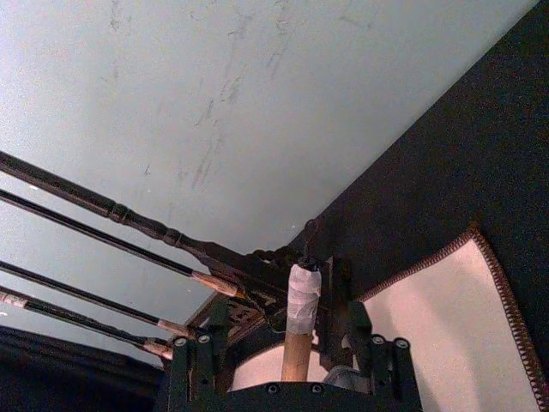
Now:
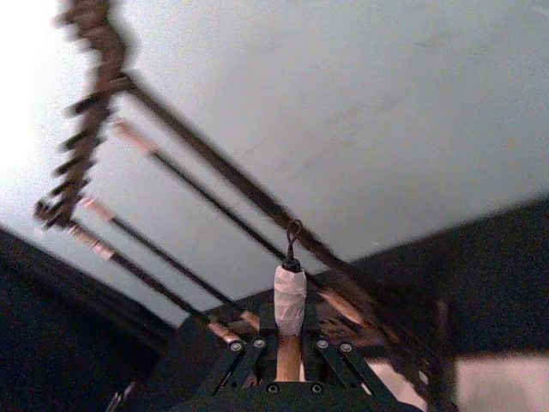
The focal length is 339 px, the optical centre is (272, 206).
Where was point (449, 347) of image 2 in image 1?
[339, 297]
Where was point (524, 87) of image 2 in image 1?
[333, 48]
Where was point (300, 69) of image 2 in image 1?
[150, 84]
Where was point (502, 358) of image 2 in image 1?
[377, 292]
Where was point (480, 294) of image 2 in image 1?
[363, 242]
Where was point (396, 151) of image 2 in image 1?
[264, 135]
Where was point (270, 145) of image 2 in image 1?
[159, 161]
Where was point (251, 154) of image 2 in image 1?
[148, 174]
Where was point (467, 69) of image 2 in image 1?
[281, 44]
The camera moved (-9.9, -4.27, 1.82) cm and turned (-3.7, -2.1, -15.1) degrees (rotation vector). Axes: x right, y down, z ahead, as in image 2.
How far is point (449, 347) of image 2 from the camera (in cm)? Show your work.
In image 1: (339, 297)
Lens distortion: small
Corrected for the turn = (339, 297) rotated by (3.7, 2.1, 15.1) degrees = (328, 290)
Shift in x = 328 - 449 = -121 px
Pixels from centre = 328 - 272 = 56 px
Depth = (focal length · move right - pixels from centre · move ahead) / shift = (339 · (-9.9) - 56 · 1.82) / (-121) = (-3356.1 - 101.92) / (-121) = -3458.02 / (-121) = 28.6 cm
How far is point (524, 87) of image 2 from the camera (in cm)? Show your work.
In image 1: (333, 48)
Lens distortion: small
Corrected for the turn = (333, 48) rotated by (3.7, 2.1, 15.1) degrees = (392, 43)
Shift in x = 392 - 524 = -132 px
Pixels from centre = 392 - 272 = 120 px
Depth = (focal length · move right - pixels from centre · move ahead) / shift = (339 · (-9.9) - 120 · 1.82) / (-132) = (-3356.1 - 218.4) / (-132) = -3574.5 / (-132) = 27.1 cm
